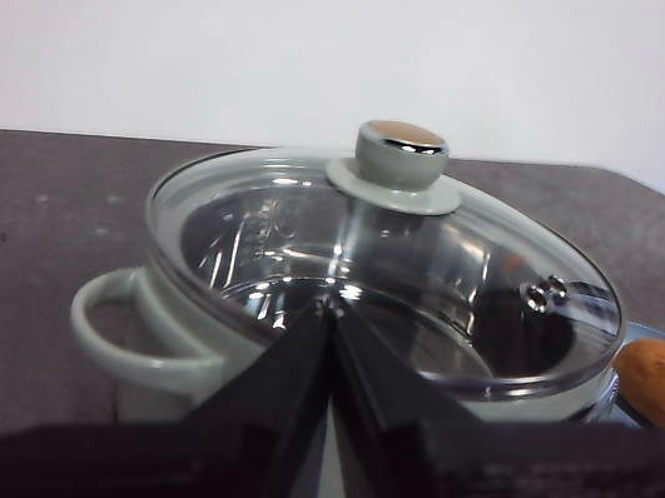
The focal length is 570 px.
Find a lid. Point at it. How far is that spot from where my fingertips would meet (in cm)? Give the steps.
Where the fingertips would meet: at (328, 313), depth: about 13.3 cm
Lid: at (496, 309), depth: about 32.1 cm
Ahead = object depth - fingertip depth = 32.1 - 13.3 = 18.8 cm
Right of the fingertips: about 9.5 cm
Down from the fingertips: about 3.6 cm
Distance = sqrt(ahead^2 + right^2 + down^2) = sqrt(18.8^2 + 9.5^2 + 3.6^2) = 21.4 cm
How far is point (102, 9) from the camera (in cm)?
67.9
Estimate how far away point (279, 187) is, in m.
0.350
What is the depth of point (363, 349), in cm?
10.2
